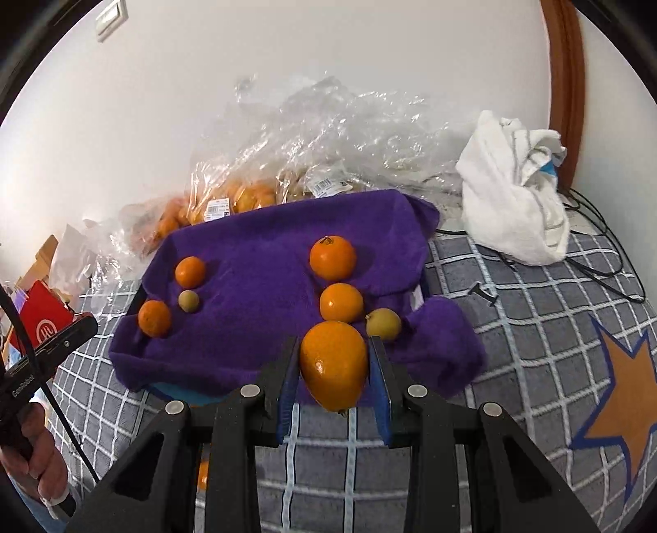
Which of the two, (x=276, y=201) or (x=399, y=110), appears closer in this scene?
(x=399, y=110)

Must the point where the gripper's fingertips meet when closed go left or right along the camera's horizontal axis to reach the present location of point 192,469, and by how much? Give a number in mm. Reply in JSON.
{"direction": "left", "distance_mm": 42}

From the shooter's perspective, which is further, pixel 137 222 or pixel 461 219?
pixel 137 222

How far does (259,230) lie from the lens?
0.990 ft

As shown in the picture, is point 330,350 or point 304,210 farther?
point 304,210

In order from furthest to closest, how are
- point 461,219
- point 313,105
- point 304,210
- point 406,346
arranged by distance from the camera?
point 313,105
point 304,210
point 461,219
point 406,346

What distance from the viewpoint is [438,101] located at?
0.314 metres

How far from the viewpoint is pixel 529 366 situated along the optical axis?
14.1 centimetres

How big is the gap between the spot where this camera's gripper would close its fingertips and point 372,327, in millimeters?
54

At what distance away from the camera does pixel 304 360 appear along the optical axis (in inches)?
4.11

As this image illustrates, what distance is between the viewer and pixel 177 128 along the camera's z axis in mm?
338

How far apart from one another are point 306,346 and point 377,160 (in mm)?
305

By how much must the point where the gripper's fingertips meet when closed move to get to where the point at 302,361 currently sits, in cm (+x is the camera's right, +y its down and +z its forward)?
(-1.5, -0.1, -2.4)

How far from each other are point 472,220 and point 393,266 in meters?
0.099

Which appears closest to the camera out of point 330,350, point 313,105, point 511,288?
point 330,350

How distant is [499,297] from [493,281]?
0.068 feet

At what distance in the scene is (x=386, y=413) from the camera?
0.072m

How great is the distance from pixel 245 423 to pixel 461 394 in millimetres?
153

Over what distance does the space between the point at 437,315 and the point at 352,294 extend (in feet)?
0.219

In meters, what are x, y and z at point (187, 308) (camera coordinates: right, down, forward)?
(-0.158, 0.032, 0.240)

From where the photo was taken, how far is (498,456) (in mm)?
44

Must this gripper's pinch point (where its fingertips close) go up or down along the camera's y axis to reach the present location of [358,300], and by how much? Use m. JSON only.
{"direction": "up", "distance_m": 0.020}

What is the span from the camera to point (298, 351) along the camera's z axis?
10.6 cm

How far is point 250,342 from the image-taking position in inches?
8.35

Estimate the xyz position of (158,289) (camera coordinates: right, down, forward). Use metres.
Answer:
(-0.227, 0.014, 0.270)

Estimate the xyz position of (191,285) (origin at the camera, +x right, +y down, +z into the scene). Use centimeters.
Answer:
(-16.8, 0.7, 26.5)

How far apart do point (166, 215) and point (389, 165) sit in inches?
15.33
